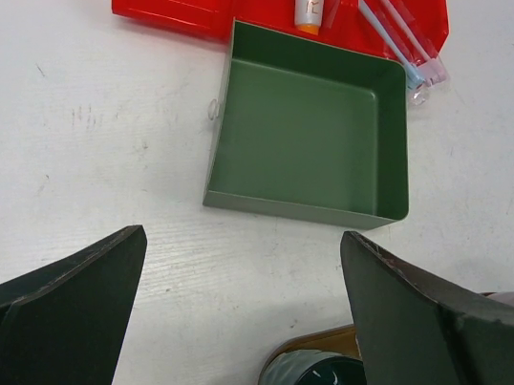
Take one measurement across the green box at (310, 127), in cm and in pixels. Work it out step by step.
Actual size ≈ 20.0 cm
Opposite edges: (220, 113), (406, 143)
Size in the image = √((406 − 220)² + (143 − 113)²) = 188 px
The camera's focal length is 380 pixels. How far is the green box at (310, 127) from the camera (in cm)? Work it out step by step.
Distance from the camera = focal length × actual size ÷ size in the image = 380 × 20.0 ÷ 188 = 40.4 cm
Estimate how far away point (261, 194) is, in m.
0.398
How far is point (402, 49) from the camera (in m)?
0.435
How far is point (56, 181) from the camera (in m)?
0.358
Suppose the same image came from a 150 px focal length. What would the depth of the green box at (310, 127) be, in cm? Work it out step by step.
Distance from the camera = focal length × actual size ÷ size in the image = 150 × 20.0 ÷ 188 = 16.0 cm
